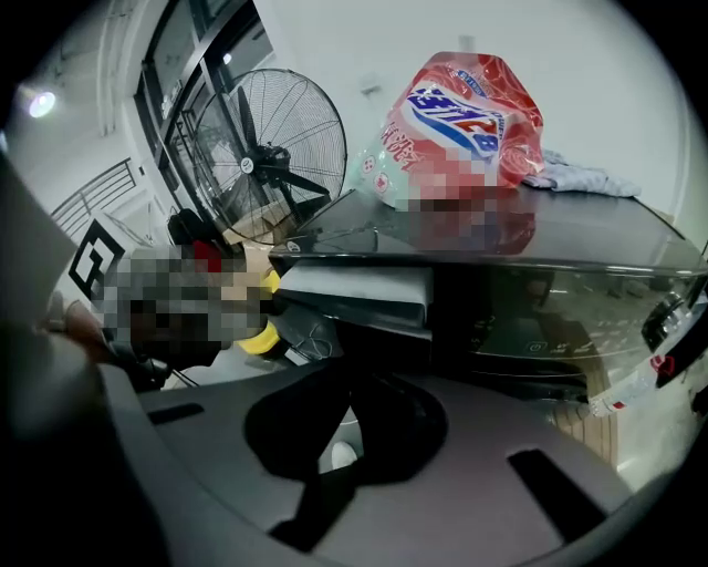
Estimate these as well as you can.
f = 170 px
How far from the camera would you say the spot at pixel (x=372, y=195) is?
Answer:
206 mm
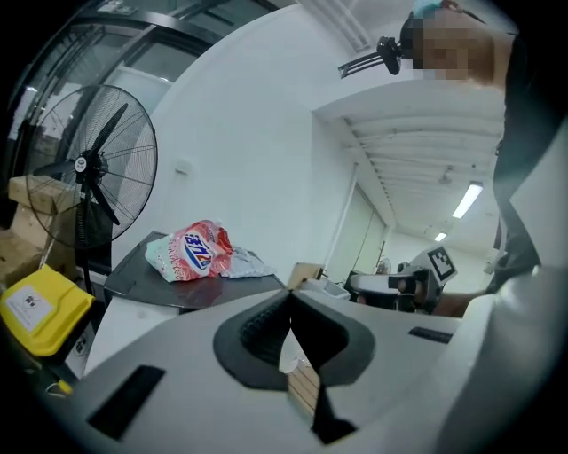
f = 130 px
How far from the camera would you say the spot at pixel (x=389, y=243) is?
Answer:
4045 mm
